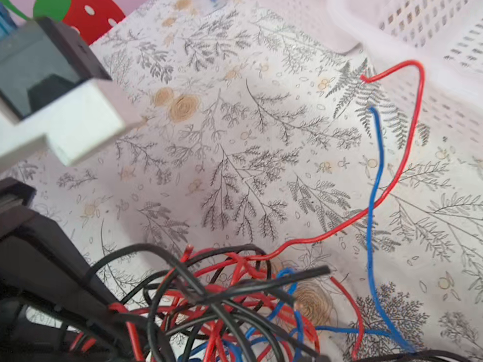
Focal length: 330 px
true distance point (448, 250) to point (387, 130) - 0.113 m
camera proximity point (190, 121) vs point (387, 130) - point (387, 130)
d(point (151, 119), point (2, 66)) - 0.280 m
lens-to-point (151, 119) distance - 0.417 m
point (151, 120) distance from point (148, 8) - 0.230 m
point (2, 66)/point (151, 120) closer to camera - point (2, 66)
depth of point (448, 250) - 0.210 m
